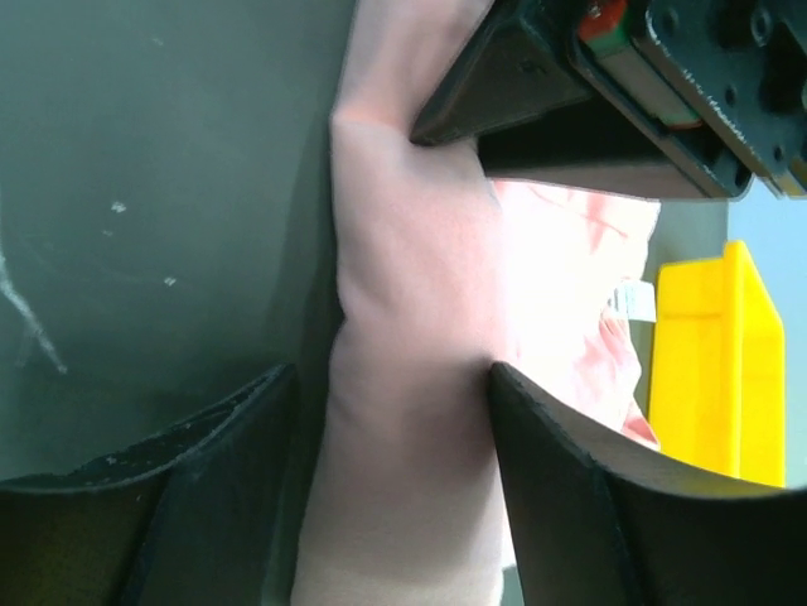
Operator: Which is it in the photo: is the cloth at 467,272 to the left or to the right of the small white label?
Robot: left
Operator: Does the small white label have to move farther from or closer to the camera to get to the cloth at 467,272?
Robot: closer
